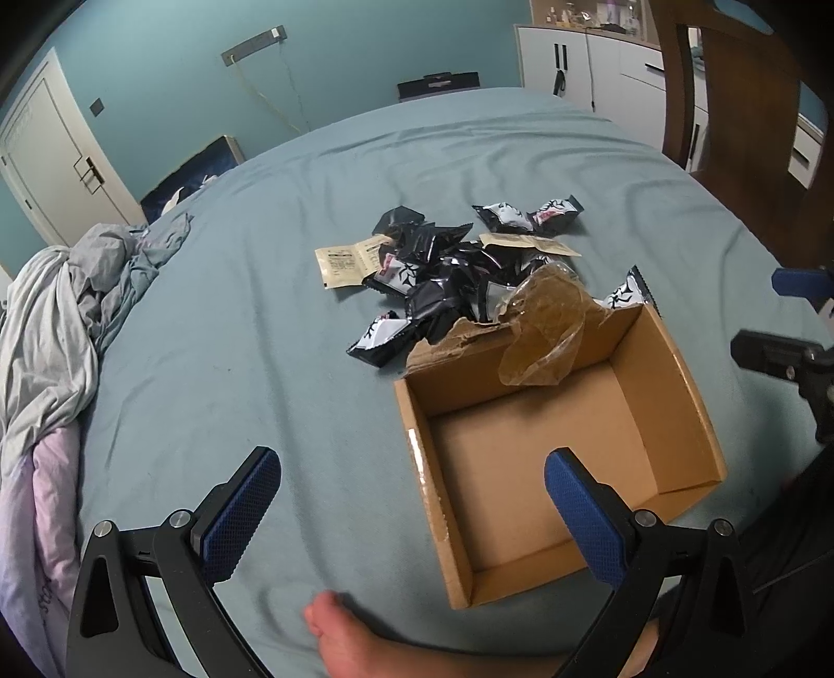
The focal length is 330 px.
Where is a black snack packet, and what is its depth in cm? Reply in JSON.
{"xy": [389, 335], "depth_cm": 25.0}
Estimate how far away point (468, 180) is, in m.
0.399
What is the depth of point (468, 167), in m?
0.419
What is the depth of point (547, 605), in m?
0.155
